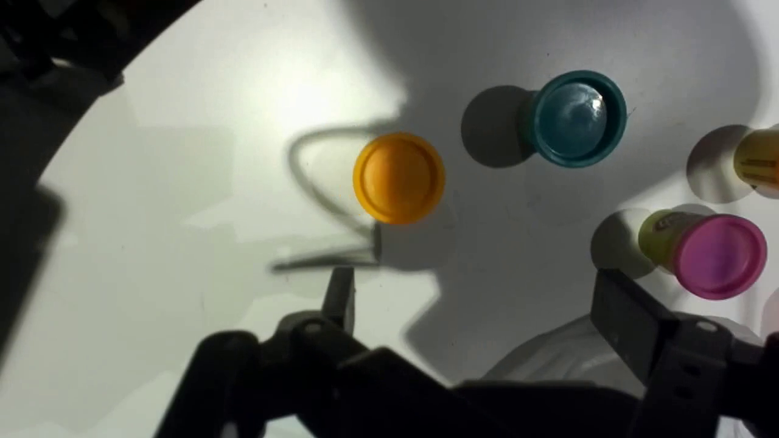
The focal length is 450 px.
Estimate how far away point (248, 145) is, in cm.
29.4
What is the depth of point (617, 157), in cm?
29.9
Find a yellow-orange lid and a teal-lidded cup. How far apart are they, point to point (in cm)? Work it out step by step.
Yellow-orange lid: pixel (398, 177), depth ≈ 24.7 cm
Teal-lidded cup: pixel (574, 113), depth ≈ 24.2 cm
Gap across the image ≈ 10.1 cm
Depth gap = 24.7 − 24.2 = 0.5 cm
Straight-line distance = √(gap across the image² + depth gap²) = √(10.1² + 0.5²) = 10.1 cm
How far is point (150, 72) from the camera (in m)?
0.282
